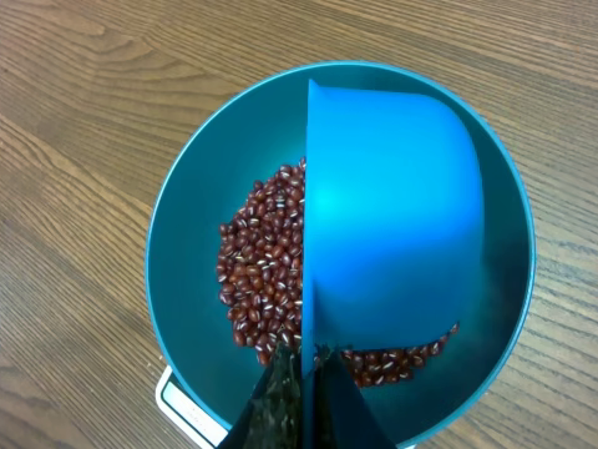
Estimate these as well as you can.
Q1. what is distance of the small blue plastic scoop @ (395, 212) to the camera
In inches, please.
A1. Roughly 3.5 inches from the viewpoint.

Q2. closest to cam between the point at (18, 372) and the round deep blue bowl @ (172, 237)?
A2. The round deep blue bowl @ (172, 237), by the look of it.

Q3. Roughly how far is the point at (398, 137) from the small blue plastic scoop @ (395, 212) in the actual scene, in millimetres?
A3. Somewhere around 19 millimetres.

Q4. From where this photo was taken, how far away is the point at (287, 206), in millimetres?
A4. The point at (287, 206) sits about 230 millimetres away.

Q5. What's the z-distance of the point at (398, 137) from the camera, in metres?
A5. 0.094 metres, roughly.

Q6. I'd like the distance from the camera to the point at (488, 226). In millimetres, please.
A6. Somewhere near 181 millimetres.

